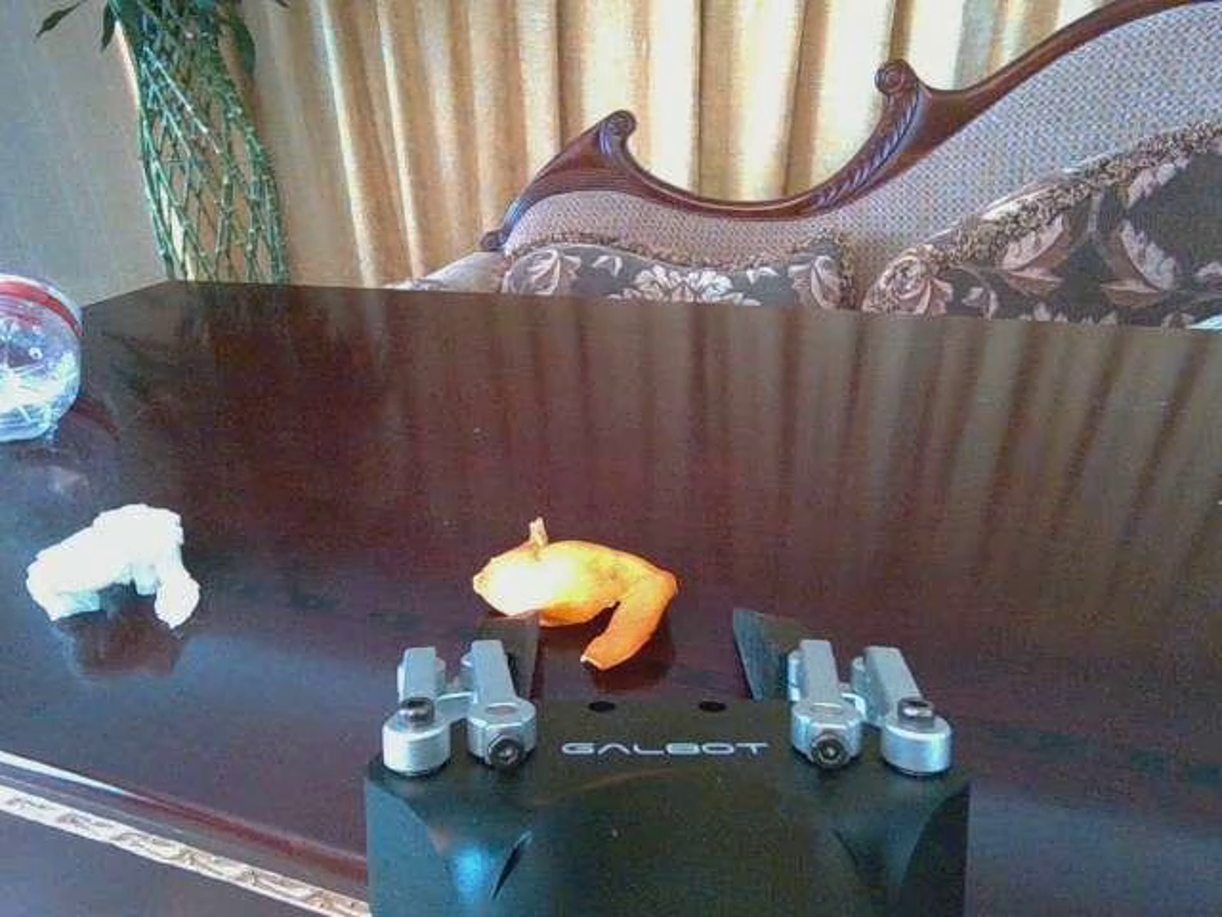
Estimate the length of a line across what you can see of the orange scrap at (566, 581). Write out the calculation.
Physical size ~ 5.1 cm
Endpoints: (512, 549), (653, 633)
Size in pixels = sqrt((653 - 512)**2 + (633 - 549)**2) = 164 px
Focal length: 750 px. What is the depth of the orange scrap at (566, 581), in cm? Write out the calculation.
Depth = focal length * physical size / size in pixels = 750 * 5.1 / 164 = 23.3 cm
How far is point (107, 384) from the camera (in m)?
0.442
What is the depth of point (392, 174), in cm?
233.8
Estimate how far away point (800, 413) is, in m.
0.360
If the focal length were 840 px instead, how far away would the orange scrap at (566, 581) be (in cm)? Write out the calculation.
Depth = focal length * physical size / size in pixels = 840 * 5.1 / 164 = 26.1 cm
